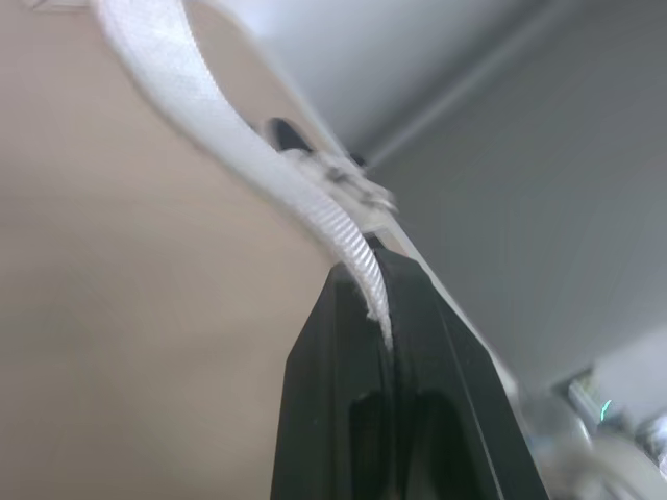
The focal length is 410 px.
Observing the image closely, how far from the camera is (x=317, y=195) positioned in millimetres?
70

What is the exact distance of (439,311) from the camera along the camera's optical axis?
67mm

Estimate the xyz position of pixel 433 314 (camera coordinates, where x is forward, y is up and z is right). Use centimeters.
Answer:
(6.7, -1.1, 1.6)

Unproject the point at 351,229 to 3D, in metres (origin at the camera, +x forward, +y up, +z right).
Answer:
(0.071, 0.003, 0.003)

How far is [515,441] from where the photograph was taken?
0.06 metres

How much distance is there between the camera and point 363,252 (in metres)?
0.07

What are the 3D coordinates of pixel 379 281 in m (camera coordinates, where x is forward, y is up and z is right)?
(0.069, -0.006, 0.007)

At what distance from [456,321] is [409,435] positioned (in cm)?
2.0

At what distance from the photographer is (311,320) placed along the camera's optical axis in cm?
6.8

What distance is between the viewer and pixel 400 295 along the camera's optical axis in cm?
6.8

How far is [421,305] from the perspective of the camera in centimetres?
6.7

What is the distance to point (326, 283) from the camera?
0.235 feet

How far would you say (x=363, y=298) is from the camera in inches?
2.67
